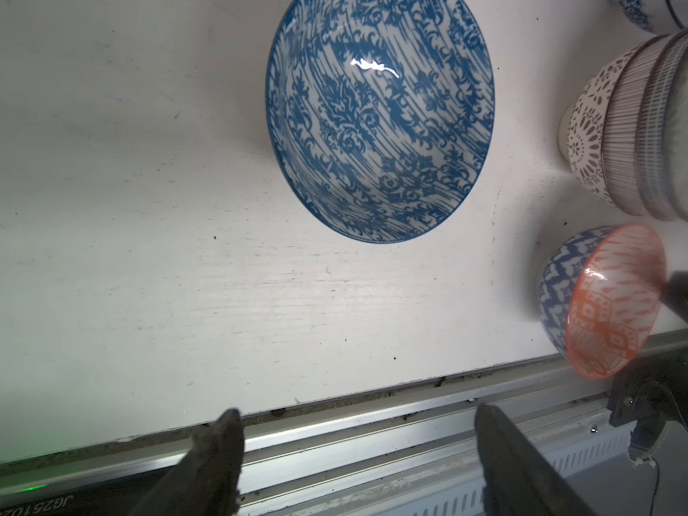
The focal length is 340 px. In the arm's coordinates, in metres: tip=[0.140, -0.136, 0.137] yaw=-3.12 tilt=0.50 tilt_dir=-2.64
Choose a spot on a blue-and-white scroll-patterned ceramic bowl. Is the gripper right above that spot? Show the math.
Blue-and-white scroll-patterned ceramic bowl: at (379, 78)
Where the gripper would land: (273, 269)
Error right in the picture ≈ 0.065 m
Error up in the picture ≈ 0.104 m
Picture right, in the arm's axes = (cos(yaw), sin(yaw)) = (cos(-3.12), sin(-3.12)) = (-1.000, -0.022)
Picture up, in the arm's axes = (-sin(yaw), cos(yaw)) = (0.022, -1.000)
Move = error right * picture right + error up * picture up = 0.065 * (-1.000, -0.022) + 0.104 * (0.022, -1.000) = (-0.063, -0.105) m
New position = tip + move = (0.140, -0.136) + (-0.063, -0.105) = (0.077, -0.241) m
Length of the move = sqrt((-0.063)^2 + (-0.105)^2) = 0.122 m
Lined up (within 0.02 m)? 0.122 >= 0.02, so no
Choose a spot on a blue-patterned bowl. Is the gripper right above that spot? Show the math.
Blue-patterned bowl: at (566, 263)
Where the gripper would land: (273, 269)
Error right in the picture ≈ 0.203 m
Error up in the picture ≈ -0.012 m
Picture right, in the arm's axes = (cos(yaw), sin(yaw)) = (cos(-3.12), sin(-3.12)) = (-1.000, -0.022)
Picture up, in the arm's axes = (-sin(yaw), cos(yaw)) = (0.022, -1.000)
Move = error right * picture right + error up * picture up = 0.203 * (-1.000, -0.022) + (-0.012) * (0.022, -1.000) = (-0.203, 0.008) m
New position = tip + move = (0.140, -0.136) + (-0.203, 0.008) = (-0.063, -0.128) m
Length of the move = sqrt((-0.203)^2 + 0.008^2) = 0.203 m
Lined up (within 0.02 m)? 0.203 >= 0.02, so no
